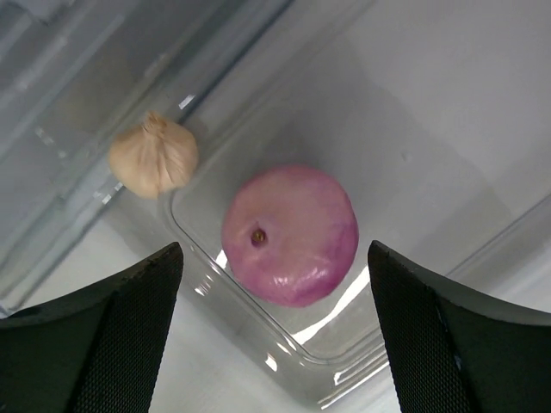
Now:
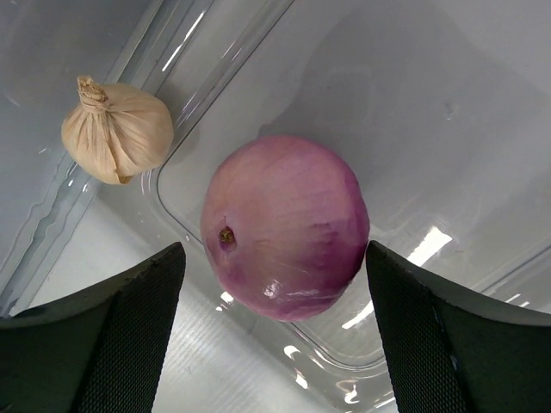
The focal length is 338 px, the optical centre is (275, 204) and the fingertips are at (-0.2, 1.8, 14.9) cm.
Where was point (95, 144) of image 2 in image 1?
[146, 163]
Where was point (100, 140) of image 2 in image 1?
[150, 161]
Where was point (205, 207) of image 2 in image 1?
[233, 216]
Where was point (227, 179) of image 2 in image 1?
[258, 193]
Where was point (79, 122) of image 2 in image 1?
[137, 146]
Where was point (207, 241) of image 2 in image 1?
[237, 241]
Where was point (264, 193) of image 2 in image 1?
[291, 203]
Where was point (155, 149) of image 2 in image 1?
[188, 171]
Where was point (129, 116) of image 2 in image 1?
[174, 144]
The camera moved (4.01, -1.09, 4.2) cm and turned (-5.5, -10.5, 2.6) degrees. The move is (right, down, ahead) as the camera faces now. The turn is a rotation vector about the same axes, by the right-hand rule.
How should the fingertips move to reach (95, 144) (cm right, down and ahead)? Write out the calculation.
Same point in image 1: (146, 163)
Lens distortion: small
Without the rotation = (146, 163) rotated by (5.5, 10.5, -2.6) degrees = (209, 137)
Disparity in x = 209 - 95 = 114 px
Pixels from centre = 209 - 275 = -66 px
Depth = (focal length × move right - pixels from centre × move ahead) / disparity = (338 × 4.01 - (-66) × 4.2) / 114 = (1355.38 - (-277.2)) / 114 = 1632.58 / 114 = 14.3 cm
Right of the camera = (x - centre x) × depth / focal length = (95 - 275) × 14.3 / 338 = -7.6 cm
Down from the camera = (y - centre y) × depth / focal length = (144 - 204) × 14.3 / 338 = -2.5 cm
Offset = (right, down, depth) - fingertips = (-7.6, -2.5, 14.3) - (-0.2, 1.8, 14.9) = (-7.4, -4.3, -0.6) cm
Between the fingers? no
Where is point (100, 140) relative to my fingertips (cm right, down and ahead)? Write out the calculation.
Same point in image 1: (150, 161)
Lens distortion: small
Without the rotation = (150, 161) rotated by (5.5, 10.5, -2.6) degrees = (213, 135)
Disparity in x = 213 - 100 = 113 px
Pixels from centre = 213 - 275 = -62 px
Depth = (focal length × move right - pixels from centre × move ahead) / disparity = (338 × 4.01 - (-62) × 4.2) / 113 = (1355.38 - (-260.4)) / 113 = 1615.78 / 113 = 14.3 cm
Right of the camera = (x - centre x) × depth / focal length = (100 - 275) × 14.3 / 338 = -7.4 cm
Down from the camera = (y - centre y) × depth / focal length = (140 - 204) × 14.3 / 338 = -2.7 cm
Offset = (right, down, depth) - fingertips = (-7.4, -2.7, 14.3) - (-0.2, 1.8, 14.9) = (-7.2, -4.5, -0.6) cm
Between the fingers? no
